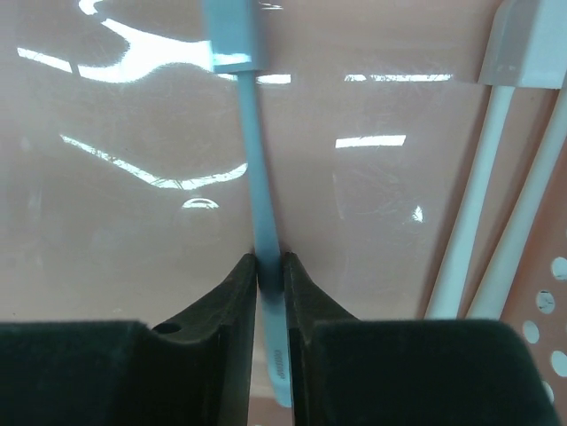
**Question:** From the camera, how far is the light-blue toothbrush at (x=257, y=177) (centimetres)? Number only.
**Answer:** 13

**Question:** Depth reading at the spot at (x=226, y=53) (centimetres)? Number only.
**Answer:** 10

**Question:** The spot at (x=435, y=278) farther than the spot at (x=132, y=32) by (centimetres)? Number only.
**Answer:** 4

**Question:** Is the gap between the camera and the spot at (x=281, y=208) smaller than 27 centimeters? Answer yes or no.
**Answer:** yes

**Question:** Not the pixel distance, the real one: how far is the spot at (x=50, y=167) from the spot at (x=226, y=53) (centimetres)? Number only.
**Answer:** 9

**Question:** Tell me the distance between the camera and the spot at (x=50, y=167). Answer in centimetres. Number only.
**Answer:** 14

**Question:** depth of the spot at (x=257, y=152)
Answer in centimetres. Number only.
**Answer:** 13

